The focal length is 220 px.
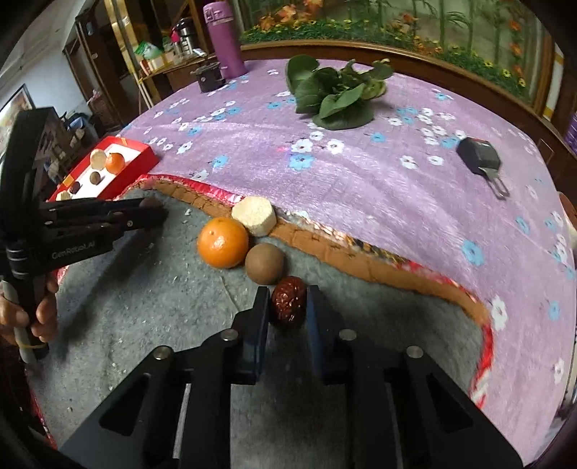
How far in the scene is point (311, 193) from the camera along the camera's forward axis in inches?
6.91

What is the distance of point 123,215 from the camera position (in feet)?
0.451

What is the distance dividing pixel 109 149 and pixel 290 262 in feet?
1.593

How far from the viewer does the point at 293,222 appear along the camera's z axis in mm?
155

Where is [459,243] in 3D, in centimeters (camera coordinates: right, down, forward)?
(13.5, 0.5, 13.4)

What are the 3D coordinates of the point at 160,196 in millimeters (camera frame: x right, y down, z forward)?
(-125, -41, 194)

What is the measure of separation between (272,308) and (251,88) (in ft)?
1.357

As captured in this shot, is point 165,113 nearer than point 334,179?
No

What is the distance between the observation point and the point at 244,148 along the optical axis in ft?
0.758

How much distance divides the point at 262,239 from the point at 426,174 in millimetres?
166

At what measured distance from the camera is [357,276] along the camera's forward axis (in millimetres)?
127

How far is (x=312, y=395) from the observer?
0.098 metres

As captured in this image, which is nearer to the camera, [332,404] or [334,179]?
[332,404]

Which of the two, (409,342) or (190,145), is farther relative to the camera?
(190,145)

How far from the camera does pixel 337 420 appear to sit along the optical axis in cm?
8.8

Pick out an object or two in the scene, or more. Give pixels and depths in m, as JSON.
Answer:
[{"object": "wrinkled red date", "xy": [289, 302], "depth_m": 0.110}, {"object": "brown fruit", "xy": [265, 262], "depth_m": 0.124}]

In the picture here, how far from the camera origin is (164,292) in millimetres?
144

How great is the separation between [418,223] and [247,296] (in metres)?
0.136
